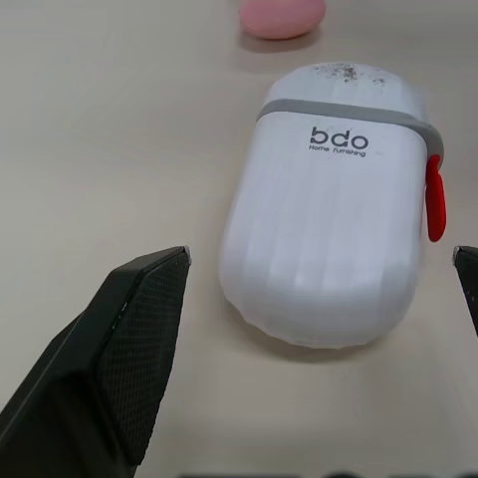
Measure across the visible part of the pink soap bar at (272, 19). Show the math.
Actual span: about 4.3 cm
Endpoints: (241, 19), (321, 19)
Apparent span = 321 - 241 = 80 px
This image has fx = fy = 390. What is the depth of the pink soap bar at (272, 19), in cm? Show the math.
Depth = focal length * actual span / apparent span = 390 * 4.3 / 80 = 21.0 cm
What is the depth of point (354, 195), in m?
0.12
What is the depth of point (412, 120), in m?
0.13
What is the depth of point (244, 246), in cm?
11.1
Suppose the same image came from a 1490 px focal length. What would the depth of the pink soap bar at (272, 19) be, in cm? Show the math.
Depth = focal length * actual span / apparent span = 1490 * 4.3 / 80 = 80.1 cm
